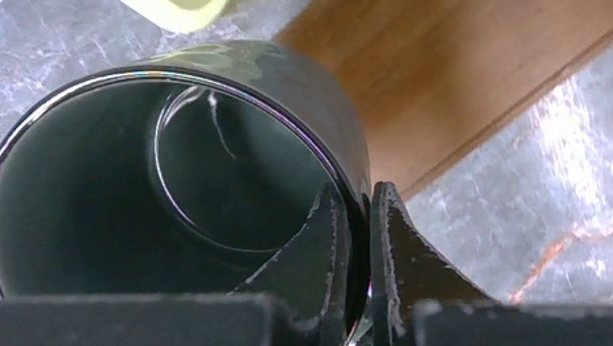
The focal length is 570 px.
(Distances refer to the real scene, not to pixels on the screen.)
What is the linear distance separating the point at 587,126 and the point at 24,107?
31.4 cm

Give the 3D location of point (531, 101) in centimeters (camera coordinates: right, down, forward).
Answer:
(9.9, -3.2, 24.1)

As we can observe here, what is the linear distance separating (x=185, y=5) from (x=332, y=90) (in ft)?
0.258

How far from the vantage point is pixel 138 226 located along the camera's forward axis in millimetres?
178

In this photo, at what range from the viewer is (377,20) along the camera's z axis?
25.1 cm

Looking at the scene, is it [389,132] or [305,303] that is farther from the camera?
[389,132]

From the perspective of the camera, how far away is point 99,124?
15.7 cm

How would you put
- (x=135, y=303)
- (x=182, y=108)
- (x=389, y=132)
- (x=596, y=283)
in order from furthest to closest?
(x=596, y=283) > (x=389, y=132) > (x=182, y=108) > (x=135, y=303)

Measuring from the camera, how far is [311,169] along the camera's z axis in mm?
190

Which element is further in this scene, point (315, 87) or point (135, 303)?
point (315, 87)

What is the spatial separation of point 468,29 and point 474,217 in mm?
103

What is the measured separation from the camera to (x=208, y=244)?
0.627 ft

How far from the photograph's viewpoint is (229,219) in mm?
194

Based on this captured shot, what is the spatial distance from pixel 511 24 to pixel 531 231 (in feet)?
0.369

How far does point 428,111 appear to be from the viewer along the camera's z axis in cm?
25.9

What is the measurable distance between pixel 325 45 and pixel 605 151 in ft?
0.480

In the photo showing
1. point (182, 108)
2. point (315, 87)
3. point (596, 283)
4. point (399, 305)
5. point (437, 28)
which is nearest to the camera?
point (399, 305)

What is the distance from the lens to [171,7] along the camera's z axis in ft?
0.704

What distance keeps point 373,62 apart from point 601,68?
4.30 inches

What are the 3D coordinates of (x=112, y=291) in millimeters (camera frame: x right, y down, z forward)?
(-52, 32, 166)

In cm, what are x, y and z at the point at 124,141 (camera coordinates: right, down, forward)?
(-5.2, -0.9, 17.3)

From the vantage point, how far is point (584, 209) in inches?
10.94

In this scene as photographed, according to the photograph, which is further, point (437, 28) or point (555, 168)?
point (555, 168)
